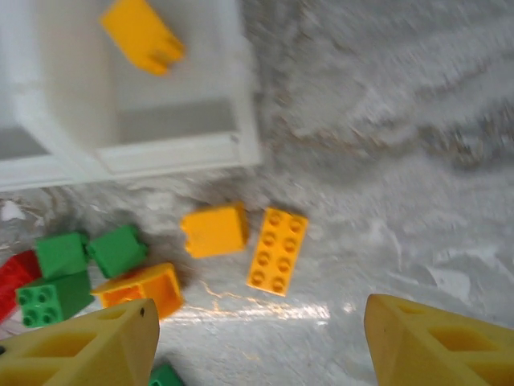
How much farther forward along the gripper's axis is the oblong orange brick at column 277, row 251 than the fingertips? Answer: Around 12.7 cm.
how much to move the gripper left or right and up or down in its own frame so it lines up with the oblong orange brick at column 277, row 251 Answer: Right: 1.4 cm and down: 6.9 cm.
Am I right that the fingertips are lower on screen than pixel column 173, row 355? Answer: No.
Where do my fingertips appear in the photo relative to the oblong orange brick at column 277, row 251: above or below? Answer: Below.
